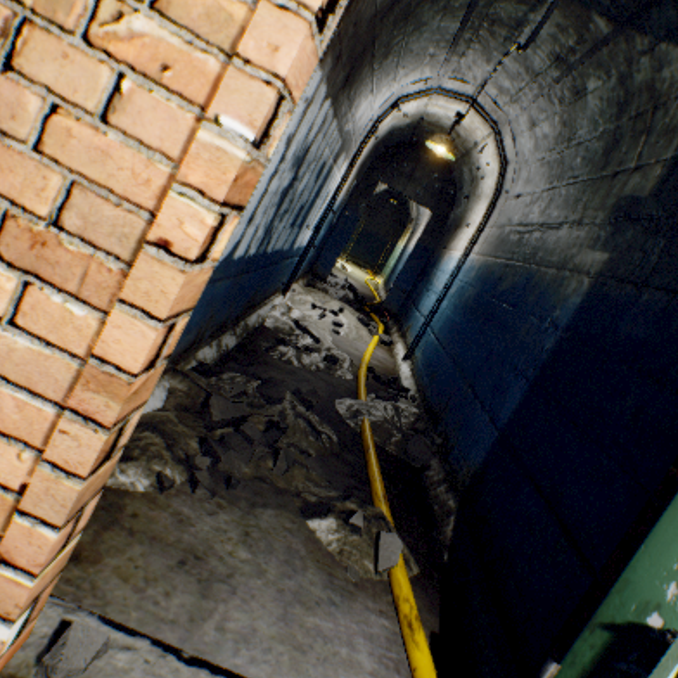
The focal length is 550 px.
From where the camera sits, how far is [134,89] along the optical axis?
961mm

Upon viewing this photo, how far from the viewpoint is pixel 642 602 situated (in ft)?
3.38

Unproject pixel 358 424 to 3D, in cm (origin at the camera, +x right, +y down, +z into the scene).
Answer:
(16, 60, 387)

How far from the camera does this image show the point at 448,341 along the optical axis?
16.9ft

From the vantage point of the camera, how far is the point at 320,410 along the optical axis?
383cm

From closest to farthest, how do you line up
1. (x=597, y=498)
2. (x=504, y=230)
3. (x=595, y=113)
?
(x=597, y=498)
(x=595, y=113)
(x=504, y=230)

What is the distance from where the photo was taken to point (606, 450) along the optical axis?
1.96 metres

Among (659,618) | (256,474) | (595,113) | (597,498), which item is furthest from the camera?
(595,113)

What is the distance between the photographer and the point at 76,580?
158cm

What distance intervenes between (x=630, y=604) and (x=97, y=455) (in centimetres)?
108

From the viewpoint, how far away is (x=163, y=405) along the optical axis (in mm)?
2688

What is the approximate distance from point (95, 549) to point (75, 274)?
1039 mm

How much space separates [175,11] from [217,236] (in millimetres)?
361

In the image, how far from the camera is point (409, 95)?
19.9 ft

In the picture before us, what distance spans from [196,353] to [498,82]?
3.96m

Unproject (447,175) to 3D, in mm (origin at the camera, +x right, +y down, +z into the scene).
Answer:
(1936, -2861, 9588)

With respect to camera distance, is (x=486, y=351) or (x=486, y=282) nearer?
(x=486, y=351)

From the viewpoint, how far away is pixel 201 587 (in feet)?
5.78

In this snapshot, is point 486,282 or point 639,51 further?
point 486,282

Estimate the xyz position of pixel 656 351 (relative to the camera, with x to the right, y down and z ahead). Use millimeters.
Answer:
(1199, 49, 1966)

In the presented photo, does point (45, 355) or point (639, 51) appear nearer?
point (45, 355)

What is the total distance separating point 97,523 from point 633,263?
242 centimetres

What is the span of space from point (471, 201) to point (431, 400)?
437 cm
